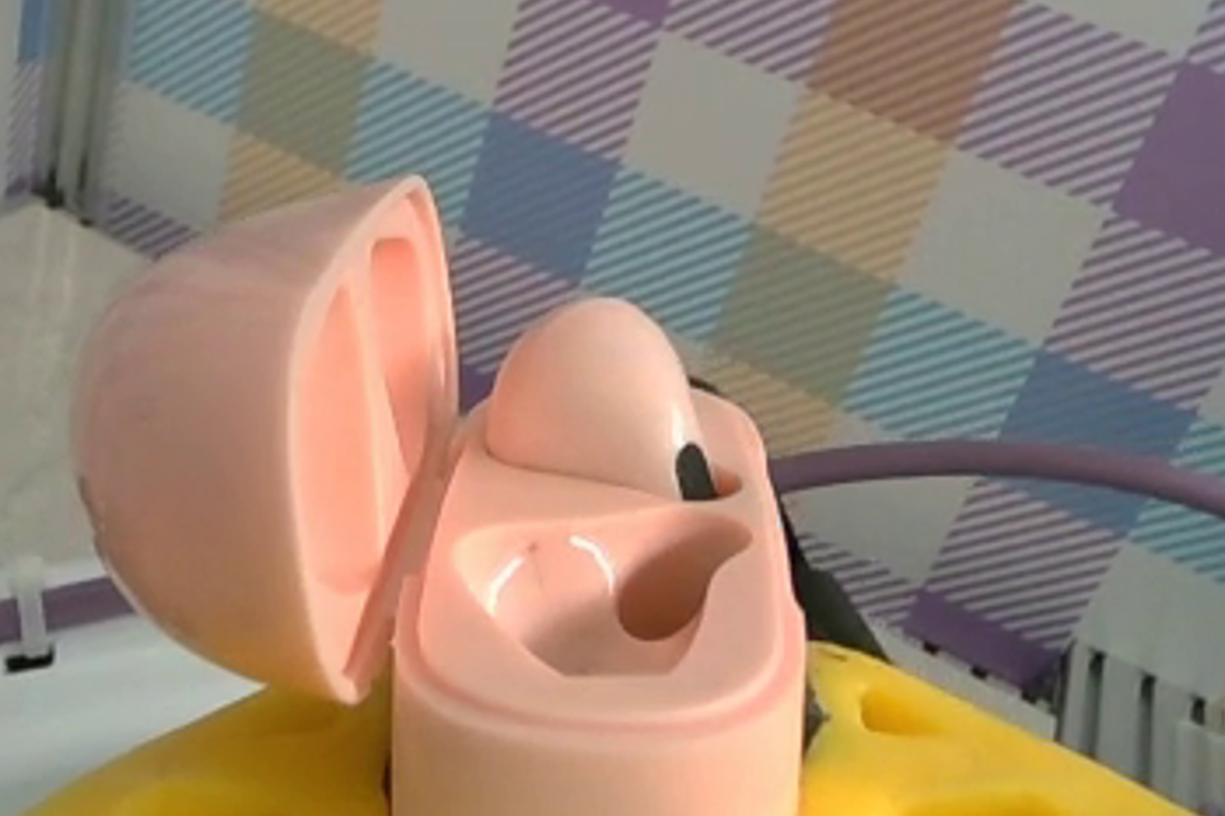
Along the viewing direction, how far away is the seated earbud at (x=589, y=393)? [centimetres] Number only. 8.5
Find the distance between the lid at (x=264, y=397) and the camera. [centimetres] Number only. 6.9
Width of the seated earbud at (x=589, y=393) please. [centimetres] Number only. 1.2
